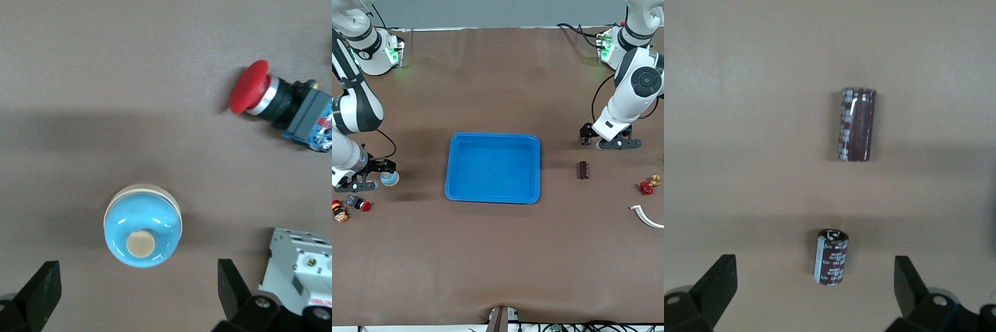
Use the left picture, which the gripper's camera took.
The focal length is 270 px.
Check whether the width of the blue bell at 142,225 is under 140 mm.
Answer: Yep
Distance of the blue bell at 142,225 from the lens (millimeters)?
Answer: 189 mm
